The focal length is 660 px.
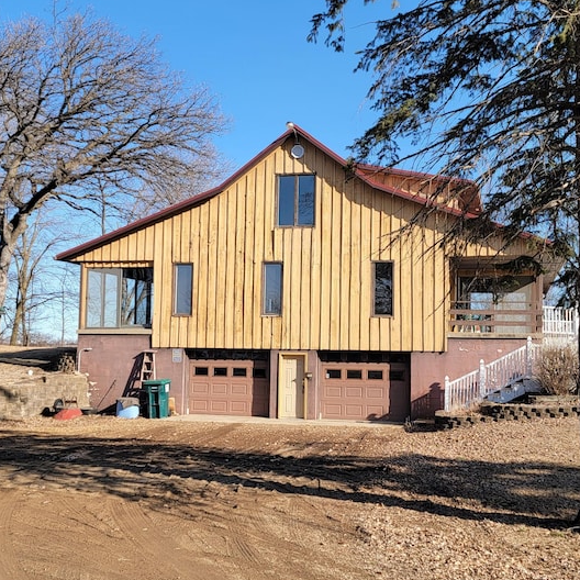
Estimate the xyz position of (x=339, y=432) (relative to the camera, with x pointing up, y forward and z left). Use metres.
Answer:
(-3.55, 16.37, -1.25)

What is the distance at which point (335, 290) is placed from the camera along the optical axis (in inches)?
768

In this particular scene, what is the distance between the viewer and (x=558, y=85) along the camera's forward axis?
783 cm

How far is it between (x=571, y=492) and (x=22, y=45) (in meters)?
22.0

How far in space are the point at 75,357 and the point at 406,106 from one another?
18.1m

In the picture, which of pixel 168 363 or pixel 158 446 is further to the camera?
pixel 168 363

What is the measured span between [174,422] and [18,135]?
40.3 ft

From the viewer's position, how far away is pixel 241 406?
2018cm

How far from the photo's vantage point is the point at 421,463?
1117cm

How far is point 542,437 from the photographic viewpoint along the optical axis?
42.0 feet

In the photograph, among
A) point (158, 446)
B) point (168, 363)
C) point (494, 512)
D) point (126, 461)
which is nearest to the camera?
point (494, 512)

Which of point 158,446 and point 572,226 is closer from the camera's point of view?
point 572,226

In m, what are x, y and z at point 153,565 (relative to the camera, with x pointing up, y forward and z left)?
(-2.44, 5.90, 1.21)

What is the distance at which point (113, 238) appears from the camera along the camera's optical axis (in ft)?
70.4

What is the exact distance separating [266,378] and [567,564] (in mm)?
14673

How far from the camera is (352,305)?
19.3 m

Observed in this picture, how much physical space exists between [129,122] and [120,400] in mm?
11261

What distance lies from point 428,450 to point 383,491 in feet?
12.4

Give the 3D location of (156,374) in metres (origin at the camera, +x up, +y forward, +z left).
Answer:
(-2.63, 20.68, 4.17)

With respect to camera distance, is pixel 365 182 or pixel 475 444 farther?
pixel 365 182

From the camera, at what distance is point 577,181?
6861mm

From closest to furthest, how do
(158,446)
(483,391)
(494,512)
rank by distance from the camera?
(494,512) < (158,446) < (483,391)

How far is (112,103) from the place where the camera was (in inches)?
979
